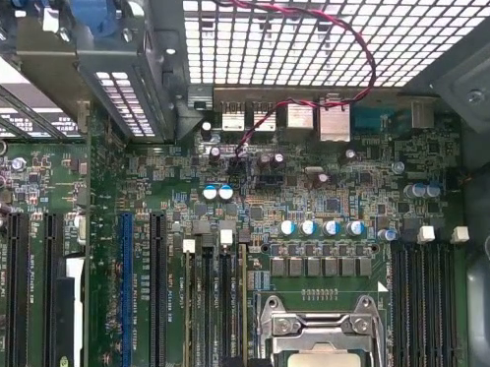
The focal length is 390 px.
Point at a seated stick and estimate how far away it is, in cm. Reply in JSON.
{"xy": [244, 307], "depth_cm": 22.7}
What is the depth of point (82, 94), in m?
0.159
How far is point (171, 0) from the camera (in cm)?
12.7
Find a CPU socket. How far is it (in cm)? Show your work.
Position in the image: (321, 352)
Edges: (262, 357), (385, 351)
Size in pixels = √((385 − 262)² + (357 − 351)²) = 123 px
Actual size ≈ 7.4 cm
Distance = focal length × actual size ÷ size in pixels = 390 × 7.4 ÷ 123 = 23.5 cm
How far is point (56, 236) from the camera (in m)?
0.223
